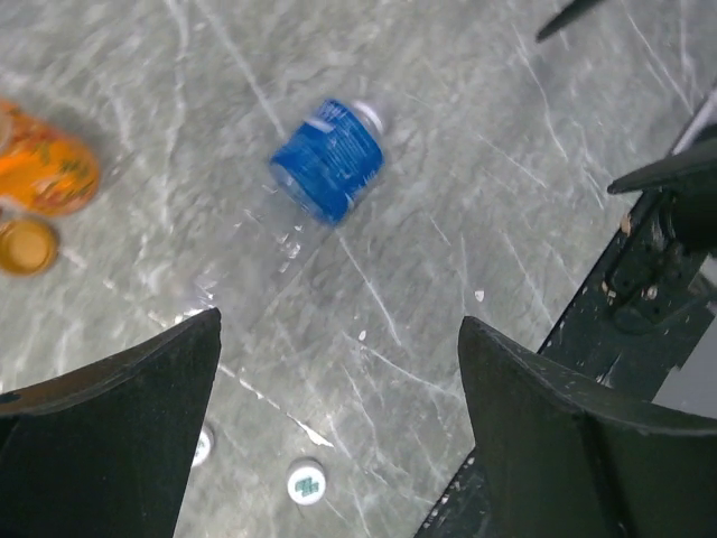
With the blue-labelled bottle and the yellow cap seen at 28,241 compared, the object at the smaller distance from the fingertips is the blue-labelled bottle.
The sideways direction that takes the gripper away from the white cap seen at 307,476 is right.
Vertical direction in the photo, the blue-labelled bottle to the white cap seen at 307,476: down.
